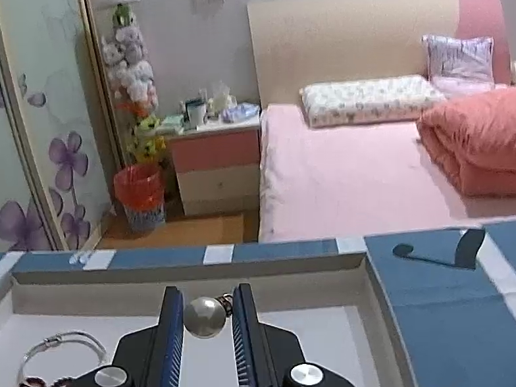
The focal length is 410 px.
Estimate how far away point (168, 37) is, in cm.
209.9
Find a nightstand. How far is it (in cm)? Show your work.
Position in the image: (217, 156)
Endpoints: (213, 121), (223, 212)
Size in the image = √((223 - 213)² + (212 - 121)²) = 92 px
Physical size ≈ 46.3 cm
Depth = focal length · physical size / size in the image = 410 · 46.3 / 92 = 206.3 cm
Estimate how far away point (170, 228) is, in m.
2.05
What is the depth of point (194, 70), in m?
2.15
